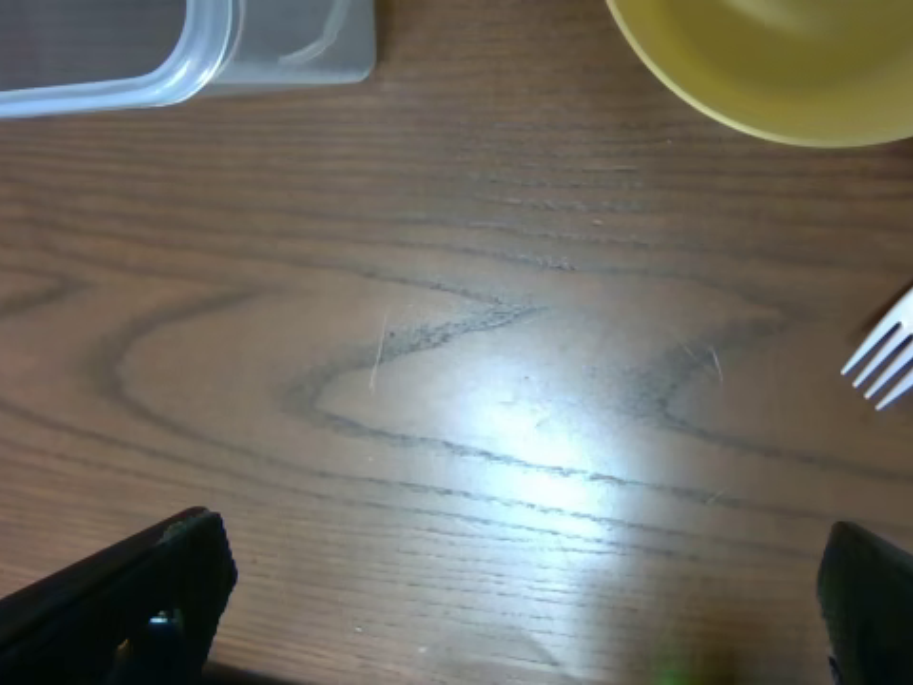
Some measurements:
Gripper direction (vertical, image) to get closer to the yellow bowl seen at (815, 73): up.
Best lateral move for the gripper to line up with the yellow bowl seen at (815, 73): right.
